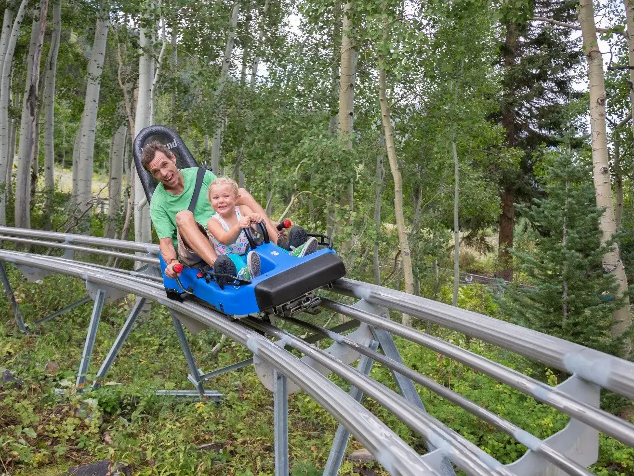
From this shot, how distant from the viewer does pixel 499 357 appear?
26.9 ft

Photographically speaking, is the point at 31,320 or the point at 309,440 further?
the point at 31,320

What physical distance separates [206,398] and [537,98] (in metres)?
21.3

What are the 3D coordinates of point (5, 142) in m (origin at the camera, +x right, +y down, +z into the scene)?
(-7.84, -2.39, 15.09)

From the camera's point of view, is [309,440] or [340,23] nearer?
[309,440]

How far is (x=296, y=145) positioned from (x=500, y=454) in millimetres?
6868

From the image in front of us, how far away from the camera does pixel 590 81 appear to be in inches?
321

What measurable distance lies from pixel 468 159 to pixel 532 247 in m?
5.31

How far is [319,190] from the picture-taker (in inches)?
367

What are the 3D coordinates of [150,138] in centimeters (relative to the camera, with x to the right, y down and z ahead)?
(-142, -84, 512)

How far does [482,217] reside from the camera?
24024mm

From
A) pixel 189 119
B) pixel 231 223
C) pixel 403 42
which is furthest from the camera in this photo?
pixel 189 119

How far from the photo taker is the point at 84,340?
7.84m

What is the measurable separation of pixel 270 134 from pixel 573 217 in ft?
20.3

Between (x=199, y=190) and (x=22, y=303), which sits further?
(x=22, y=303)

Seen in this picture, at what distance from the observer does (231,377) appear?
7.21 metres

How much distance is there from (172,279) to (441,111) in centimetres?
1190

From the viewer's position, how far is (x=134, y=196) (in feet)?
33.2

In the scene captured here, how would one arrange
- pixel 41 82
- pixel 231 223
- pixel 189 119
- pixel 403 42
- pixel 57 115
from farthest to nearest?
pixel 57 115
pixel 41 82
pixel 189 119
pixel 403 42
pixel 231 223

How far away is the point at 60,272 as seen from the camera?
19.9ft

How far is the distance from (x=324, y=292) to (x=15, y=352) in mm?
4331

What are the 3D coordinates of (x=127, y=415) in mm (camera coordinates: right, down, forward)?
(-1747, 1638, 5552)

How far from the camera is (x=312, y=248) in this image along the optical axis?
4.28m
